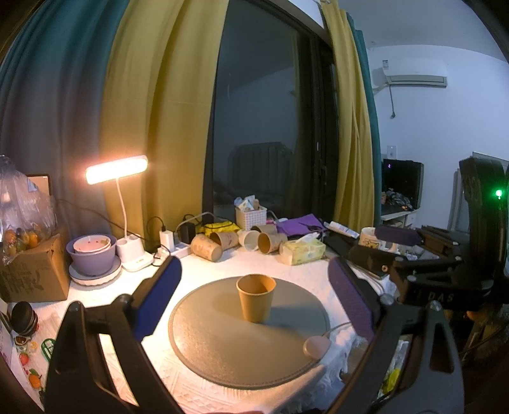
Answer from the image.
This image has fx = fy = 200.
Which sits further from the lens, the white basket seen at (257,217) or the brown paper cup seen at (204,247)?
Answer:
white basket
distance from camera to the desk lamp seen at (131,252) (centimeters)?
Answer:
48.7
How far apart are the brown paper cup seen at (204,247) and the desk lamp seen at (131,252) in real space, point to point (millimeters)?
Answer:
228
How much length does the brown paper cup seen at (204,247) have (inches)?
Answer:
4.0
